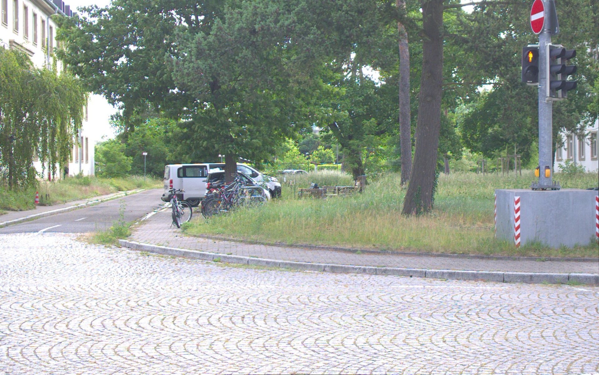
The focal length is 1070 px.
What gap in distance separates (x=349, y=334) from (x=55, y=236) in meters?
16.6

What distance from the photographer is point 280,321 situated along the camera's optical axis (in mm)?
10619

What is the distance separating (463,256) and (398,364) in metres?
9.34

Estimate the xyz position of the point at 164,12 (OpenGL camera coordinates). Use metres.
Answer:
(-4.32, 5.55, -34.88)

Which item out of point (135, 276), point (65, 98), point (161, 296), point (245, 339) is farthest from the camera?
point (65, 98)

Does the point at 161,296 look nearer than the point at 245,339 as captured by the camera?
No

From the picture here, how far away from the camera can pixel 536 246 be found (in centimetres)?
1721

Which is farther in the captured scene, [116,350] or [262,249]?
[262,249]

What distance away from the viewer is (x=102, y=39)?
121 ft

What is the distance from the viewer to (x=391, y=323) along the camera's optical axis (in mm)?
10406

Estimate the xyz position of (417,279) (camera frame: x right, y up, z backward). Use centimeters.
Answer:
(177, -140, -1582)

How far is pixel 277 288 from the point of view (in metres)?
13.6

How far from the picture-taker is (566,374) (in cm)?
796

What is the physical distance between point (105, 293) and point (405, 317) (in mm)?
4116

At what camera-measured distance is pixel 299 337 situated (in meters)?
9.59

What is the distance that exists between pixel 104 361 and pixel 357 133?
2057 inches

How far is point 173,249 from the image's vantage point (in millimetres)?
20228

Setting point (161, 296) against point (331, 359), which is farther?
point (161, 296)

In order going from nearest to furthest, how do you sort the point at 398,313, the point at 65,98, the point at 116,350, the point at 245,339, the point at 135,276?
1. the point at 116,350
2. the point at 245,339
3. the point at 398,313
4. the point at 135,276
5. the point at 65,98

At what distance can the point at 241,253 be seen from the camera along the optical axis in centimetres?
1925

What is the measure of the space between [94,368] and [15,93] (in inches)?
1592

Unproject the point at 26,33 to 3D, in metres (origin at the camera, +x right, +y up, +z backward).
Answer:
(-15.14, 8.32, -59.60)

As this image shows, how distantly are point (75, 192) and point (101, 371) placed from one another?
48428 millimetres
